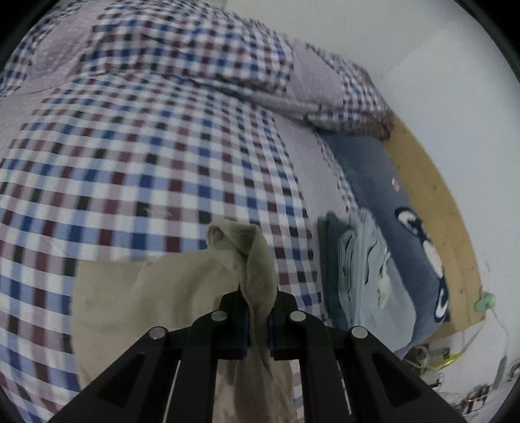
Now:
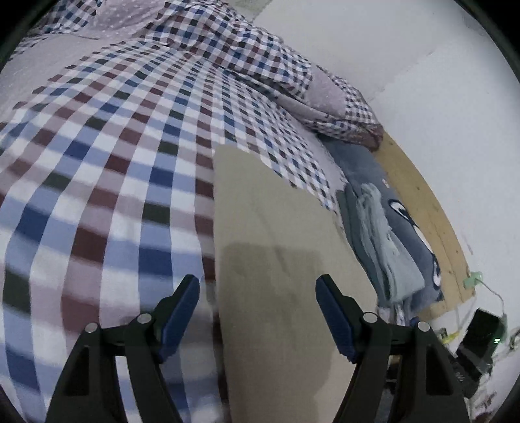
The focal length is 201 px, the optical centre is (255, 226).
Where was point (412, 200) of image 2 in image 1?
[427, 203]
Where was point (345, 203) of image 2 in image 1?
[326, 239]
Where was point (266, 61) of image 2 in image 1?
[227, 56]
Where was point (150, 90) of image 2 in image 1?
[60, 172]
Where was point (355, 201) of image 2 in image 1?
[336, 239]
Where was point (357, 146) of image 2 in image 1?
[363, 138]
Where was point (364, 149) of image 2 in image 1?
[372, 140]
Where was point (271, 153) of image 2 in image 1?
[204, 207]
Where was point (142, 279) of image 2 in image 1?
[69, 391]
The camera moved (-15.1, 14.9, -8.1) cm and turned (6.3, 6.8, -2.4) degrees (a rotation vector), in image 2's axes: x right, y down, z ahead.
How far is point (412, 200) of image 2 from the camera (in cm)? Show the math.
Match in image 1: (427, 203)
Lens distortion: too large to triangulate
Depth by eye ≈ 87.9 cm
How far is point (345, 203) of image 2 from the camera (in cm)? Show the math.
Match in image 1: (326, 239)
Lens distortion: too large to triangulate
Depth by eye ≈ 53.0 cm
